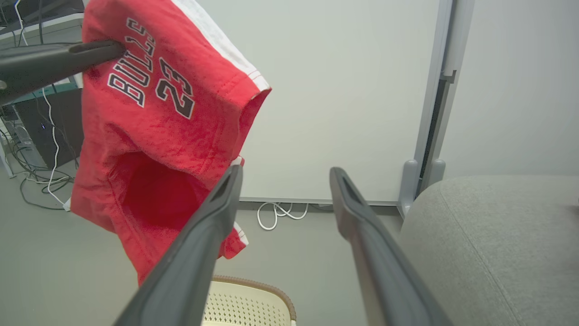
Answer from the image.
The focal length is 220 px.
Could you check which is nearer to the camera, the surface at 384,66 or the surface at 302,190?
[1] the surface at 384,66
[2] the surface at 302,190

[1]

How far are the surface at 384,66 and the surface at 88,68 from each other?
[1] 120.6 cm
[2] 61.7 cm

[2]

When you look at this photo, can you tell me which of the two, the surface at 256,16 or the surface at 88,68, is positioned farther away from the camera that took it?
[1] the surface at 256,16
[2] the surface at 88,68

[1]

